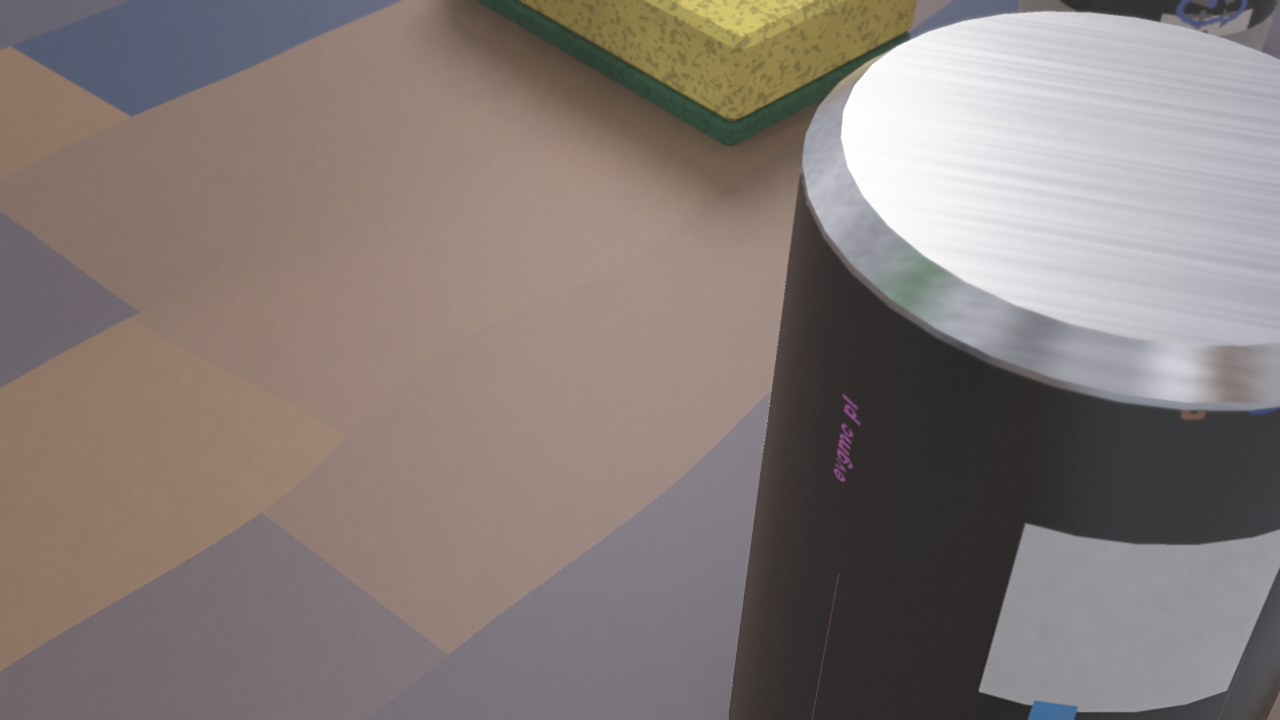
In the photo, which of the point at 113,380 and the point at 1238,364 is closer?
the point at 1238,364

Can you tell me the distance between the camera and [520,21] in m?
0.425

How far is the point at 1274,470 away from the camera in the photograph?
0.178m

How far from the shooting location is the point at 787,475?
213 mm

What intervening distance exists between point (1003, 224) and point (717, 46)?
202 millimetres

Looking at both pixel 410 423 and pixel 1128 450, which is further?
pixel 410 423

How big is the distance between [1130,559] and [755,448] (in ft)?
0.445

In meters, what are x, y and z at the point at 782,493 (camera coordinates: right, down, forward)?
(0.018, 0.017, 0.216)

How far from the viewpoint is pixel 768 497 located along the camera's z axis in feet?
0.732

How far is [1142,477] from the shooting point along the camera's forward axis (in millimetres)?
177

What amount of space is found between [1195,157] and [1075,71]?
21 mm

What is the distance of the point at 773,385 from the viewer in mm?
219

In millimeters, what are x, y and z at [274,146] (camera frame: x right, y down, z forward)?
(-81, -47, 383)

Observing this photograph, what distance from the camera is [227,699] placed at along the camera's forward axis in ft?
0.878

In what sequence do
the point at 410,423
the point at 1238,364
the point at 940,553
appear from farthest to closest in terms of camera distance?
the point at 410,423
the point at 940,553
the point at 1238,364

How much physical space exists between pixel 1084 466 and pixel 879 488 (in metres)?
0.026

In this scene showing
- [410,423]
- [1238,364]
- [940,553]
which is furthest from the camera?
[410,423]

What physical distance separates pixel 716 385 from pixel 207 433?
0.095 m

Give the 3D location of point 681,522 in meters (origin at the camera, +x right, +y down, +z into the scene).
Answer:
(0.007, 0.028, 0.301)

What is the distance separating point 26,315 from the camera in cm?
33.5

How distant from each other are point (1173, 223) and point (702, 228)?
18.7 centimetres

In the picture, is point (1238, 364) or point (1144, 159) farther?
point (1144, 159)

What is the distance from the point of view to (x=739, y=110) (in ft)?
1.262
